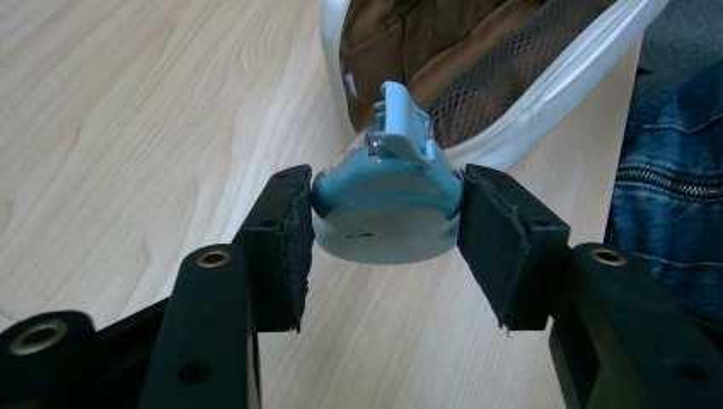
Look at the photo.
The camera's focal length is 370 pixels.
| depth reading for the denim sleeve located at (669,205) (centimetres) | 24.2 |
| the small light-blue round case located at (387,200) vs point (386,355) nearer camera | small light-blue round case located at (387,200) |
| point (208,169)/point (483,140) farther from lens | point (208,169) |
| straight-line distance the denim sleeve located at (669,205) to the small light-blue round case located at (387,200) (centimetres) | 24.2 |
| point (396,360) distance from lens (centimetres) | 19.9 |
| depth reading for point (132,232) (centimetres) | 22.9 |
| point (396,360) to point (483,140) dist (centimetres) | 12.4 |
